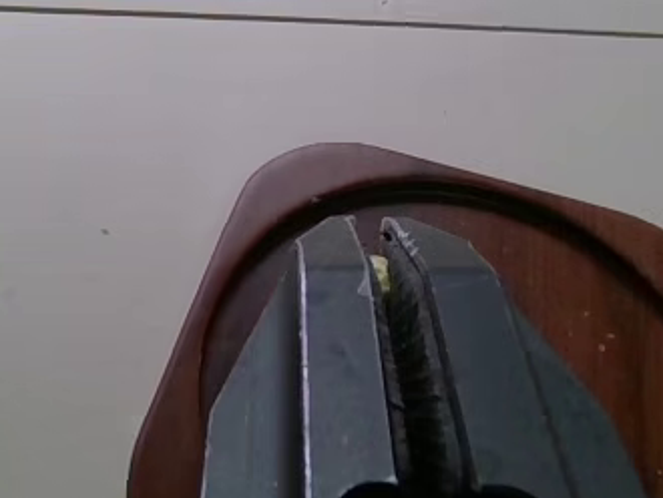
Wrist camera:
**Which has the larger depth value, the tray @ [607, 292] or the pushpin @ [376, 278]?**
the tray

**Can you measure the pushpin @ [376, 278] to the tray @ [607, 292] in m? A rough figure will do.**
0.08 metres

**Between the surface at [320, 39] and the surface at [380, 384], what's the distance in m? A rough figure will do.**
0.14 metres

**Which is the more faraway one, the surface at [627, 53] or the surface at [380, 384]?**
the surface at [627, 53]

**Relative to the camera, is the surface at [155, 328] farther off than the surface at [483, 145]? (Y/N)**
N

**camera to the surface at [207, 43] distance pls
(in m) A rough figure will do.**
0.18 metres

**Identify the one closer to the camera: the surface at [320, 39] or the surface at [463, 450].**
the surface at [463, 450]

